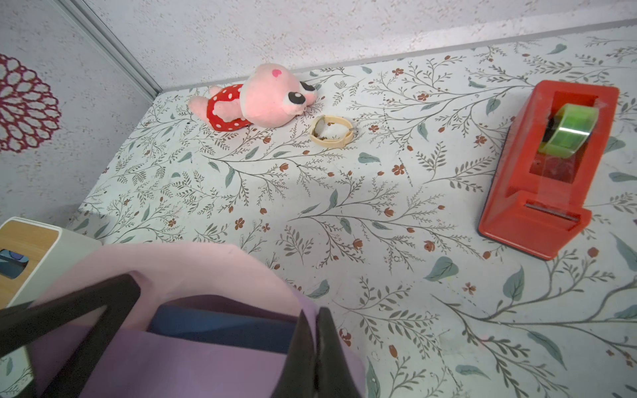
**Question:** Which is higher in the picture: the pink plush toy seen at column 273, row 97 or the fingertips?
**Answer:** In the picture, the pink plush toy seen at column 273, row 97 appears higher than the fingertips.

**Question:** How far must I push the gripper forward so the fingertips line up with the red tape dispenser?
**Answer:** Counting only the direction the gripper points, the red tape dispenser is ahead of the jaw tips by 0.089 m.

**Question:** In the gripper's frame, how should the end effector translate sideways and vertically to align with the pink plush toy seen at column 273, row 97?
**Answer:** Aligning the claw with the pink plush toy seen at column 273, row 97 in the gripper's own frame takes 0.062 m to the left and 0.058 m up.

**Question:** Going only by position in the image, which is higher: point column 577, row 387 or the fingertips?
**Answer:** In the image, the fingertips appear higher than point column 577, row 387.

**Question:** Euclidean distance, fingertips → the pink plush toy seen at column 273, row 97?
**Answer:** Distance from the claw tips to the pink plush toy is estimated at 0.313 m.

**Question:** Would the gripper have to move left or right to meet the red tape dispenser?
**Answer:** The side of the gripper that the red tape dispenser is on is the right.

